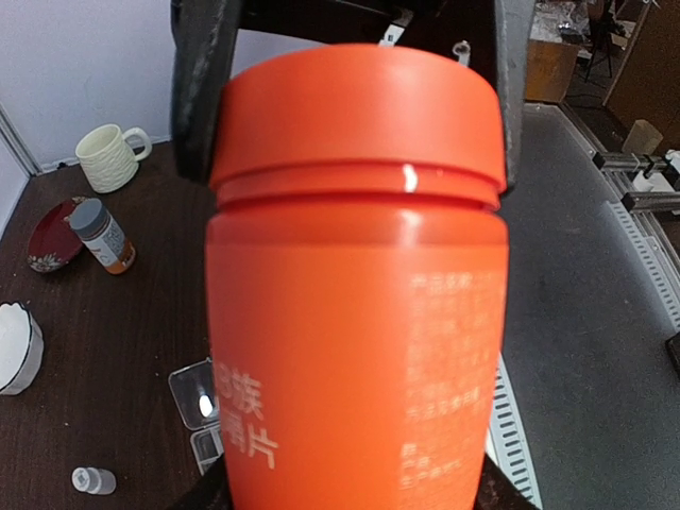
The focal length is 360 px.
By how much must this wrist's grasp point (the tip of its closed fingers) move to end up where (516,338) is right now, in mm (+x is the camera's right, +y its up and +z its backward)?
(202, -35, -304)

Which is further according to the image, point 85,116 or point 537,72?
point 537,72

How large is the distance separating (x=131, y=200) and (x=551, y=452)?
0.701 metres

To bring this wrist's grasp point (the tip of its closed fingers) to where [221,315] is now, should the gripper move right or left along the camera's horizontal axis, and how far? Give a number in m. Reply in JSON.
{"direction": "left", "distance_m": 0.019}

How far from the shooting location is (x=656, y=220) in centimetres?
51.9

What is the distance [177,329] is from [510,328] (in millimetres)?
407

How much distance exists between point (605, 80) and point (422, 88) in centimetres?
391.9

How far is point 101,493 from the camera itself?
26.9cm

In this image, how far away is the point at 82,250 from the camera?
46.0 cm

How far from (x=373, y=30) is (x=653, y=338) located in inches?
21.93

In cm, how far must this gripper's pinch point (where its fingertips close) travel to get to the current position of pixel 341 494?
5.5

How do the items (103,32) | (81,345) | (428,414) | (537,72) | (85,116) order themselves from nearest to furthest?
(428,414), (81,345), (103,32), (85,116), (537,72)

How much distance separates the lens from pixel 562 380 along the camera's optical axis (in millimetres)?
365

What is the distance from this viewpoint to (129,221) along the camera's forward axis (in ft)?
1.609

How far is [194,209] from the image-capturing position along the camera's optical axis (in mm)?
502

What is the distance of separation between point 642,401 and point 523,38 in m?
0.502

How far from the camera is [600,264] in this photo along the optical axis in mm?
459

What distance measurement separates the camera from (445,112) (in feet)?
0.140

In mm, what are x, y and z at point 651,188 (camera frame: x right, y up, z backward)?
(646, 166, -564)

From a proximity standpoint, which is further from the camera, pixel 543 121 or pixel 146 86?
pixel 543 121

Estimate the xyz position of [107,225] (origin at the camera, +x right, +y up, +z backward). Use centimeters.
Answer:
(-30.6, 5.1, -38.0)

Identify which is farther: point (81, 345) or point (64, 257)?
point (64, 257)

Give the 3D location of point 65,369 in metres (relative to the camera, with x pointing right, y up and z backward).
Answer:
(-0.377, -0.136, -0.357)

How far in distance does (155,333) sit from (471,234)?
442 millimetres

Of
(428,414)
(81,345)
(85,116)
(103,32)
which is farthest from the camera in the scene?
(85,116)

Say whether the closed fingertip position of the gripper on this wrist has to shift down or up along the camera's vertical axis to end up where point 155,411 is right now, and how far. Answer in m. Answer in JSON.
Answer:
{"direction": "down", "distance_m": 0.112}

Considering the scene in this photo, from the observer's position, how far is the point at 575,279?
1.453 ft
